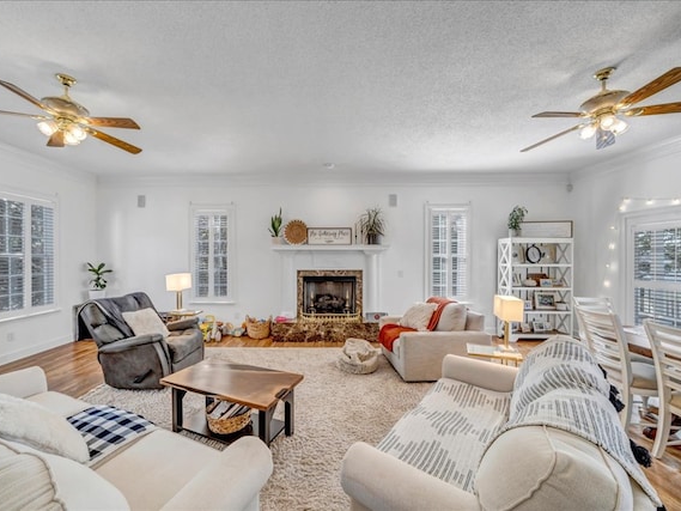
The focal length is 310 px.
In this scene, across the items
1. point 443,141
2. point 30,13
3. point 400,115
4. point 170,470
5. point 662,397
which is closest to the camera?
point 170,470

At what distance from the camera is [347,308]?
18.2 ft

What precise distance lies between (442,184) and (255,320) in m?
3.94

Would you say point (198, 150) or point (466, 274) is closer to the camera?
point (198, 150)

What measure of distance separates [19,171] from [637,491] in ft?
20.4

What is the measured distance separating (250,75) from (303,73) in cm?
40

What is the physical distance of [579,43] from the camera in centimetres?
207

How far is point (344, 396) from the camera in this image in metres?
2.98

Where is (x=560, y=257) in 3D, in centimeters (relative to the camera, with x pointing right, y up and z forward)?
(364, -4, 536)

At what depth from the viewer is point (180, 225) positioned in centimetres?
543

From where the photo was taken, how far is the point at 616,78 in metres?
2.48

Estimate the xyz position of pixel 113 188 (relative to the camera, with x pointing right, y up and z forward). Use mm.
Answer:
(-4022, 1182, 5340)

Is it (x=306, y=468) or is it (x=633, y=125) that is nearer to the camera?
(x=306, y=468)

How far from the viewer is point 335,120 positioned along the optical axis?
3.16 m

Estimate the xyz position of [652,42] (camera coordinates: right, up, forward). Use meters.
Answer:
(1.98, 1.35, 2.08)

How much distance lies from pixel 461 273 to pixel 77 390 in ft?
18.0

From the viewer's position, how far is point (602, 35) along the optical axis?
1991 mm

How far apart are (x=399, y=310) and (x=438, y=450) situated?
4.03 meters

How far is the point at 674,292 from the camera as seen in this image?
12.5 feet

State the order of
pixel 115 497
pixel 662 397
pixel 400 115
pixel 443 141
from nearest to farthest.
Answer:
1. pixel 115 497
2. pixel 662 397
3. pixel 400 115
4. pixel 443 141

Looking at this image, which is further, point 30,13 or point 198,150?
point 198,150

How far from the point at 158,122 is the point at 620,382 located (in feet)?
15.5

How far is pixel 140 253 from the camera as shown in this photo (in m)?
5.39
